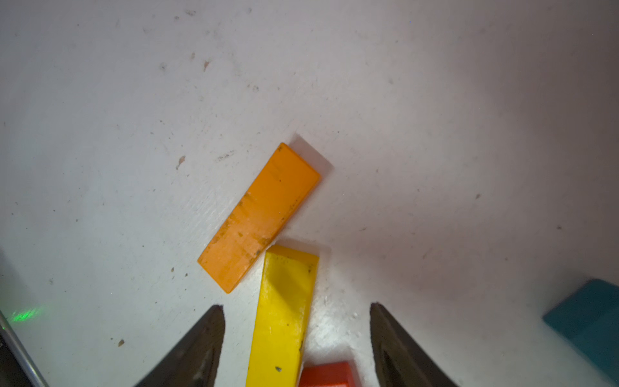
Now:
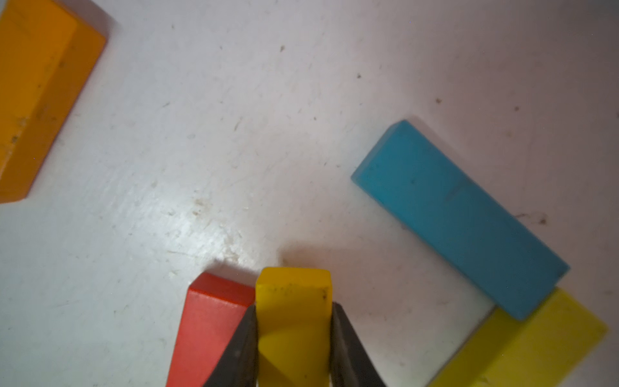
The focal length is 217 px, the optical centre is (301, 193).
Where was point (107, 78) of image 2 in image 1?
[317, 204]
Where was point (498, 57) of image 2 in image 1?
out of view
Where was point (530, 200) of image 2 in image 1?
out of view
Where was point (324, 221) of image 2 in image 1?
[507, 355]
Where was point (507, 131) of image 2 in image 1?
out of view
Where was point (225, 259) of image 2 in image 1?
hidden
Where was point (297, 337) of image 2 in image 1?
out of view
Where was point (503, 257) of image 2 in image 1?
out of view
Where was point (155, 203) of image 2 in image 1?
[342, 307]
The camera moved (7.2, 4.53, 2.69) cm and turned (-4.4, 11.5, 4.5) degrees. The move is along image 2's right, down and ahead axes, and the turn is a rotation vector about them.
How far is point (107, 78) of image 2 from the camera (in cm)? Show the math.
Same point in image 1: (317, 204)
Lens distortion: small, but non-square pixels can throw off triangulation
Depth ≈ 9.8 cm
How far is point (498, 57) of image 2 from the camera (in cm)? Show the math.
Same point in image 1: out of view, so can't triangulate
Depth ≈ 9.6 cm
